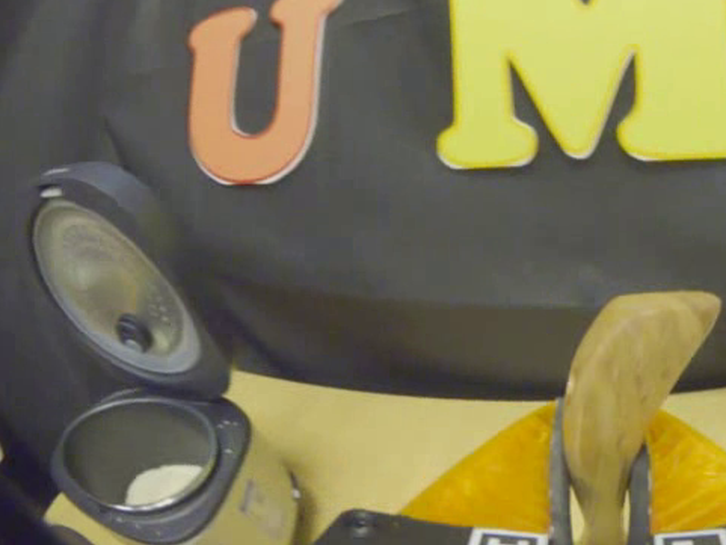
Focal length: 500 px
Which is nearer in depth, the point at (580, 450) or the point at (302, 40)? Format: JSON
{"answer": "point at (580, 450)"}
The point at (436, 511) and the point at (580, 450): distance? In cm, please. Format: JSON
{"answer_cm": 3.5}
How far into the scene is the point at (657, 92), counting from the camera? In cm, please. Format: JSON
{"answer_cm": 37.1}
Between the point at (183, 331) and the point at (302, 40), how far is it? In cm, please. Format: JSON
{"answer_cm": 43.8}
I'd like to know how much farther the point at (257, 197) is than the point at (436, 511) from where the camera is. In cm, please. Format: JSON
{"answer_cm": 61.2}
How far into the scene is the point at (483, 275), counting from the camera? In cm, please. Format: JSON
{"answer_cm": 54.5}
